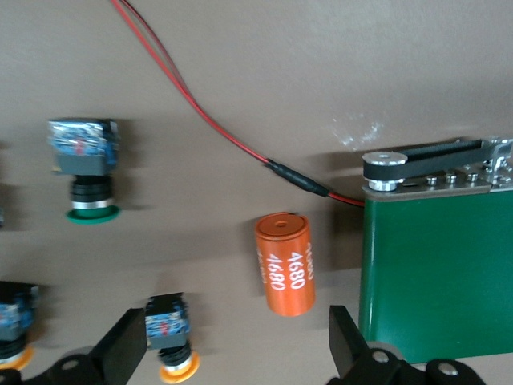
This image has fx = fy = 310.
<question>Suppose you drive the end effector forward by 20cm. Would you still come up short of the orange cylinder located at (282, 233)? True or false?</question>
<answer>False.</answer>
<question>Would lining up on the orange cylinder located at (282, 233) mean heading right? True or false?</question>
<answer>True.</answer>
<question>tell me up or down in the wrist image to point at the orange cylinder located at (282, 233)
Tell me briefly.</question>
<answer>Go up.</answer>
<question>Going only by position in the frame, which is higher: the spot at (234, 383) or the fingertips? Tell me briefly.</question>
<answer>The fingertips are higher in the frame.</answer>
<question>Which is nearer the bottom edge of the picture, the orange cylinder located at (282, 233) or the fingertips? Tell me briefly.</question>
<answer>The fingertips are closer to the bottom edge than the orange cylinder located at (282, 233).</answer>
